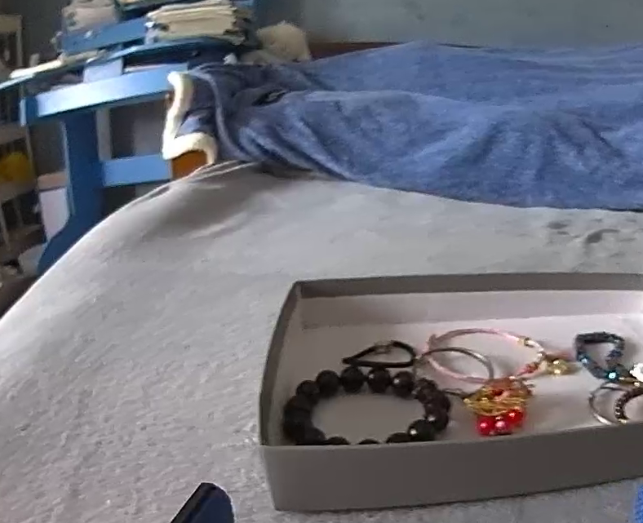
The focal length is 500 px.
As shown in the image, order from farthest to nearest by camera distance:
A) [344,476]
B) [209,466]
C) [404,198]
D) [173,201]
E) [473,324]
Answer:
[404,198] → [173,201] → [473,324] → [209,466] → [344,476]

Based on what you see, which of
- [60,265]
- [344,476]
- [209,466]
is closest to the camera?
[344,476]

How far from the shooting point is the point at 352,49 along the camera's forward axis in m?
1.62

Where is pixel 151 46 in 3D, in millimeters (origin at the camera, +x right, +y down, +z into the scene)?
(-476, -578, 1212)

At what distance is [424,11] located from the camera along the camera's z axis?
1.58 metres

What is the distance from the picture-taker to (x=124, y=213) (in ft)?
2.08

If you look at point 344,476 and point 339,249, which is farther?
point 339,249

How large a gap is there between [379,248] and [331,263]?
0.219ft

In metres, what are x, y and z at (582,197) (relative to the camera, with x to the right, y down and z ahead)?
(0.476, -0.135, 0.845)

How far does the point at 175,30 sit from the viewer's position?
1.17 m

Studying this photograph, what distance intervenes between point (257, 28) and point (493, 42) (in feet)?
2.63

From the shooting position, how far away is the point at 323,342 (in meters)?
0.34

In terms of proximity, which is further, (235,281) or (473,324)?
(235,281)

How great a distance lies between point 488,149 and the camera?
0.90 m

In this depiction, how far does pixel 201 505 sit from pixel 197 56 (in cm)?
137.7

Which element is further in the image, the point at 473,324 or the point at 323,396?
the point at 473,324

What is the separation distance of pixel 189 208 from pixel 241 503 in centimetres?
51.9

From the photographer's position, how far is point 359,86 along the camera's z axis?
118.6cm

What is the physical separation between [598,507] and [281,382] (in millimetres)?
171

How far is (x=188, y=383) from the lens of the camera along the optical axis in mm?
300

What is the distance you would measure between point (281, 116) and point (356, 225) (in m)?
0.44

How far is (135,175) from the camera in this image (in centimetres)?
176.7

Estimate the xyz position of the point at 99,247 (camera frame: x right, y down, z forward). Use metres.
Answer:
(-0.256, -0.024, 0.540)
